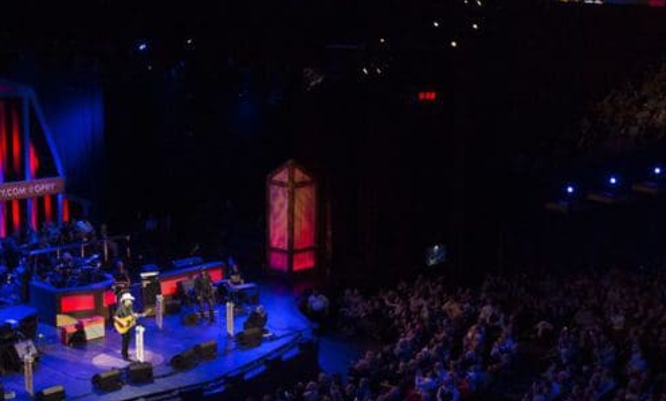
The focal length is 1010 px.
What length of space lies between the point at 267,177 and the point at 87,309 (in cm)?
604

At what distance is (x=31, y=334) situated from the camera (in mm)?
18423

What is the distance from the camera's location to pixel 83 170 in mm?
24988

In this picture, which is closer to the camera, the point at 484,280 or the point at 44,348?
the point at 44,348

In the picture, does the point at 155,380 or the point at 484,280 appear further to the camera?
the point at 484,280

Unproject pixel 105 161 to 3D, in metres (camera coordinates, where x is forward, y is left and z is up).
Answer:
(24.93, 5.60, 0.96)

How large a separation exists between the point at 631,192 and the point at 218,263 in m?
9.92

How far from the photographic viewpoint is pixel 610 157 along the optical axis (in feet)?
78.1

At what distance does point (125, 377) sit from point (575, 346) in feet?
24.6

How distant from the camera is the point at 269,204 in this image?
24.0 m

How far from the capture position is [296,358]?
18.6 m

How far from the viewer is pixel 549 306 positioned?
63.7 ft

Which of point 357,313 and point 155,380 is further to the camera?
point 357,313

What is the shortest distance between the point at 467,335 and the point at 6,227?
40.0ft

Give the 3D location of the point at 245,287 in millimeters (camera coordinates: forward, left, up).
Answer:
(20870, 1816, -1809)

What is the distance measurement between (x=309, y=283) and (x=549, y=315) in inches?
256

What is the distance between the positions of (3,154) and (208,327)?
744 centimetres

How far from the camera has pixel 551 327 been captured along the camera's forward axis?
18553 millimetres

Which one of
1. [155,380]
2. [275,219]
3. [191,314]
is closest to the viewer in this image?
[155,380]

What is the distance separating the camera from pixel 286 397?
15242 mm

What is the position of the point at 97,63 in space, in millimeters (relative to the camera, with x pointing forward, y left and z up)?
(19566, 4546, 2643)

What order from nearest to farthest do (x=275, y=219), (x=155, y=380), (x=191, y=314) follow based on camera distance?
(x=155, y=380) < (x=191, y=314) < (x=275, y=219)

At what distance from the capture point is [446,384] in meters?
15.7
